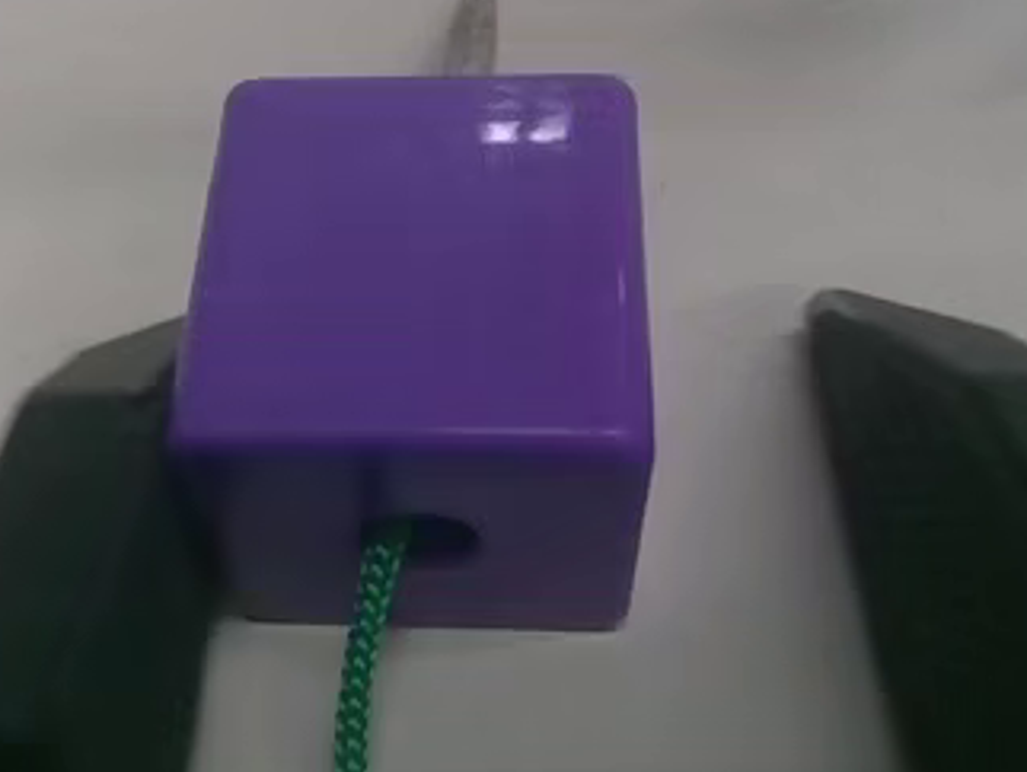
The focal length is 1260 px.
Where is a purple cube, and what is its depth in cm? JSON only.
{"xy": [422, 333], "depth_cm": 7.6}
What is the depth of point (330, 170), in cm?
8.5
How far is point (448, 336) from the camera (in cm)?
7.6
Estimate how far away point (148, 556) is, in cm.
7.1
